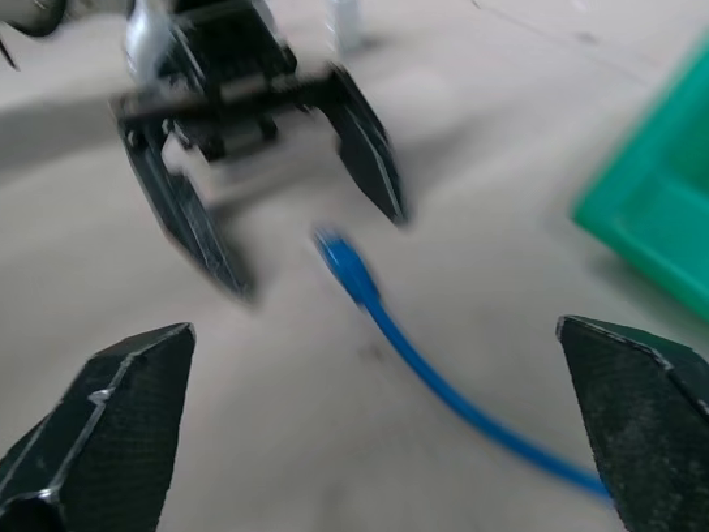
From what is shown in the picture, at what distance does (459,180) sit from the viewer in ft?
0.745

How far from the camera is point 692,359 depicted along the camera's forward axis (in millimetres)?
74

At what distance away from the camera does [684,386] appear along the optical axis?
0.069 metres

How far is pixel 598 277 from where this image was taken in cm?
18.6

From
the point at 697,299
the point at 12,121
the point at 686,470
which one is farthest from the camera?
the point at 12,121

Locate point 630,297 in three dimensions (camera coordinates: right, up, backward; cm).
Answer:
(9.4, -1.1, -17.9)

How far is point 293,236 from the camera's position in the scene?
0.211 m

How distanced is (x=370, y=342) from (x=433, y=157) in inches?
4.15

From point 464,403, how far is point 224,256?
98mm

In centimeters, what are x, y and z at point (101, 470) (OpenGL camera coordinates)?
(-3.2, -2.6, -6.2)

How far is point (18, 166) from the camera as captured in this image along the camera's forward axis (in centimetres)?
26.4

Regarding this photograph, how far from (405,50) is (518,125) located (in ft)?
0.343

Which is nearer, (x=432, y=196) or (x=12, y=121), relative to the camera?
(x=432, y=196)

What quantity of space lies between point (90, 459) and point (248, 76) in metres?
0.161

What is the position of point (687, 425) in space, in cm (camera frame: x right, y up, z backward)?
(4.3, -2.1, -6.7)

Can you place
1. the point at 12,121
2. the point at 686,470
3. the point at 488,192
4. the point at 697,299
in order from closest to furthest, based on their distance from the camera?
the point at 686,470 → the point at 697,299 → the point at 488,192 → the point at 12,121

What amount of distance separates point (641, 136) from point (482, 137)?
9.1 centimetres

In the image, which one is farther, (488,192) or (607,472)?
(488,192)

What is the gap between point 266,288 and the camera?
19.2cm

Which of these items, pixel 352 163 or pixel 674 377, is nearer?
pixel 674 377

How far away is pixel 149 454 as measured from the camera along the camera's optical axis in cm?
7.5

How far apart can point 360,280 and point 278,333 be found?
0.114 feet

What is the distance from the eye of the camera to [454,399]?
156 millimetres
